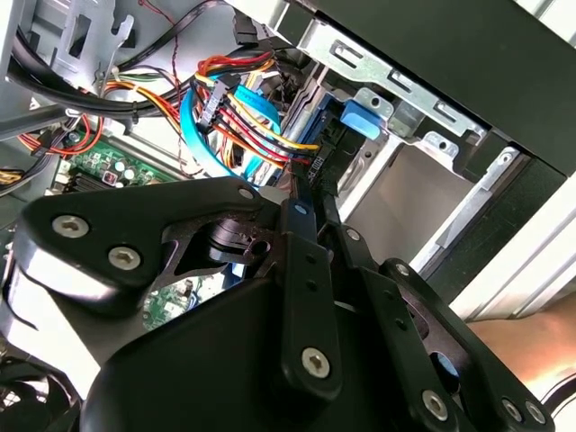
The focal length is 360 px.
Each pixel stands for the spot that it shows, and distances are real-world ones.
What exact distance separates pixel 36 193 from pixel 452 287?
1.154ft

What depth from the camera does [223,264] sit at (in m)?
0.116

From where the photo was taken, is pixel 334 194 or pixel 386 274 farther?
pixel 334 194

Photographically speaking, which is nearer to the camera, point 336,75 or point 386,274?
point 386,274

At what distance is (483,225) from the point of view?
154 mm

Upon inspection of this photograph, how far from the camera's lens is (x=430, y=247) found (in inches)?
6.51

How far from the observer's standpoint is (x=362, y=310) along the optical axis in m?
0.092

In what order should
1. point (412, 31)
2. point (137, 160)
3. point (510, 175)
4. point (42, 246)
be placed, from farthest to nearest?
1. point (137, 160)
2. point (510, 175)
3. point (412, 31)
4. point (42, 246)

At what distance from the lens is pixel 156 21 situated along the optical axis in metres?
0.272

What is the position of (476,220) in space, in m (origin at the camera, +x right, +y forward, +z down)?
(0.083, 0.154, 0.003)

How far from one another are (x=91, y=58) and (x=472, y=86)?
0.227 metres

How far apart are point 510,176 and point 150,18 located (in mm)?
269

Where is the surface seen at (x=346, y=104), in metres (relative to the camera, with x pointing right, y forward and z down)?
(0.025, 0.150, -0.046)

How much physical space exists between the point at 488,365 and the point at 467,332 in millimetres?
13

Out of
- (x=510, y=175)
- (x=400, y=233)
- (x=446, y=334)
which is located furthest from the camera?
(x=400, y=233)

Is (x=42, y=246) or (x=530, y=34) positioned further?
(x=530, y=34)

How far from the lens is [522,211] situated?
0.150 meters

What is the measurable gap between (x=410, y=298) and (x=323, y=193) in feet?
0.197

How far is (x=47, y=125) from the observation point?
0.823ft

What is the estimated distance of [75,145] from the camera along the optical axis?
11.16 inches

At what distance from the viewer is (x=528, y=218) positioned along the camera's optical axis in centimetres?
15.1

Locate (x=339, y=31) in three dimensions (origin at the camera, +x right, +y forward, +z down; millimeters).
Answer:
(19, 127, -65)

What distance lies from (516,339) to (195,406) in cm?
43.5
